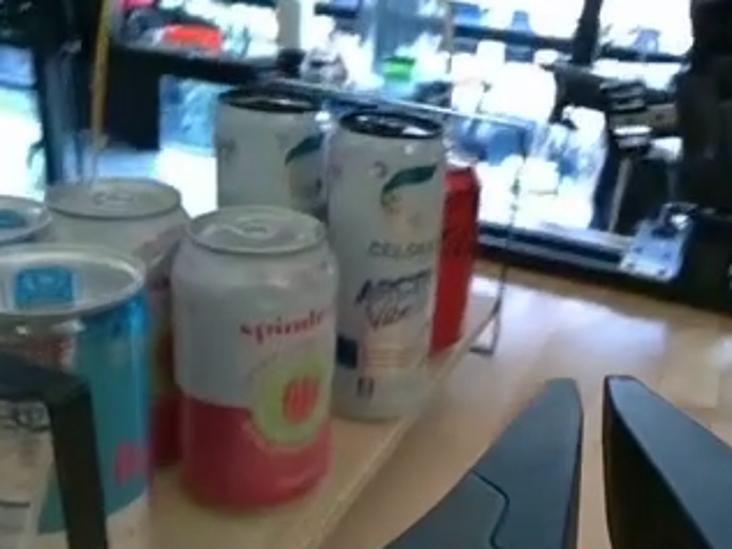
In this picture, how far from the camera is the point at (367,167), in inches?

It's roughly 14.0 in from the lens.

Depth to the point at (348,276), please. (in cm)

37.7 cm, roughly.

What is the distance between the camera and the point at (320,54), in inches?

Its depth is about 98.9 in.

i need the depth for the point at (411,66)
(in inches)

Maybe 110.6 in.

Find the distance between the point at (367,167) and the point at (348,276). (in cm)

The distance is about 5.6 cm.

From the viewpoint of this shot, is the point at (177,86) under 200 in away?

yep

